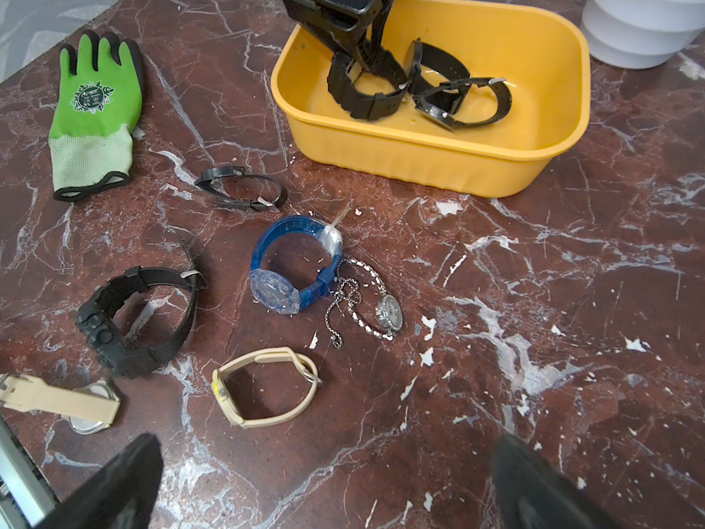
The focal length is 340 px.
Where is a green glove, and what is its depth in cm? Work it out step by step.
Pixel: (100, 82)
Edge pixels: (55, 113), (136, 123)
Size in the image = sqrt((136 - 55)^2 + (123 - 113)^2) = 82 px
True size ≈ 9.0 cm
Distance = focal length * true size / size in the image = 340 * 9.0 / 82 = 37.3 cm
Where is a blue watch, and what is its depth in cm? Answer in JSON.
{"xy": [276, 294], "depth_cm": 24.0}
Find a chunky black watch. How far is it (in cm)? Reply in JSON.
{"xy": [130, 362], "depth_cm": 22.6}
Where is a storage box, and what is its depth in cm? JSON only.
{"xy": [522, 44], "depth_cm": 31.3}
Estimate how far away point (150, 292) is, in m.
0.286
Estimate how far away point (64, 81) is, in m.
0.388
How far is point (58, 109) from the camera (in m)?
0.371
